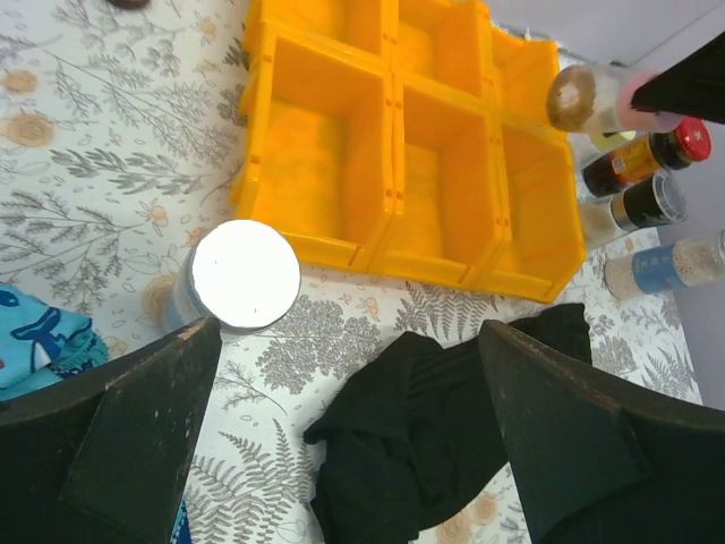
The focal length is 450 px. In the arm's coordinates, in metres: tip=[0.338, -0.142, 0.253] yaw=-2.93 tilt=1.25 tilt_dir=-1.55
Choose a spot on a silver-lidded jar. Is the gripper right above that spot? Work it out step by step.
Silver-lidded jar: pixel (240, 278)
Spot straight below the gripper: (207, 381)
Error right in the image ≈ -0.018 m, ignoring height (the point only appears right of the landing spot because of the viewpoint)
Error up in the image ≈ 0.038 m
Image right, in the arm's axes = (cos(yaw), sin(yaw)) = (cos(-2.93), sin(-2.93)) = (-0.978, -0.210)
Image up, in the arm's axes = (-sin(yaw), cos(yaw)) = (0.210, -0.978)
Move = error right × image right + error up × image up = -0.018 × (-0.978, -0.210) + 0.038 × (0.210, -0.978) = (0.026, -0.033) m
New position = tip + move = (0.338, -0.142) + (0.026, -0.033) = (0.364, -0.175) m
Length of the move = √(0.026² + (-0.033)²) = 0.042 m
Lined up (within 0.02 m)? 0.042 ≥ 0.02, so no
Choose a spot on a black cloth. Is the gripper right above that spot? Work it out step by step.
Black cloth: pixel (411, 431)
Spot straight below the gripper: (207, 381)
Error right in the image ≈ 0.168 m
Error up in the image ≈ -0.036 m
Image right, in the arm's axes = (cos(yaw), sin(yaw)) = (cos(-2.93), sin(-2.93)) = (-0.978, -0.210)
Image up, in the arm's axes = (-sin(yaw), cos(yaw)) = (0.210, -0.978)
Move = error right × image right + error up × image up = 0.168 × (-0.978, -0.210) + (-0.036) × (0.210, -0.978) = (-0.172, 0.000) m
New position = tip + move = (0.338, -0.142) + (-0.172, 0.000) = (0.166, -0.142) m
Length of the move = √((-0.172)² + 0.000²) = 0.172 m
Lined up (within 0.02 m)? 0.172 ≥ 0.02, so no
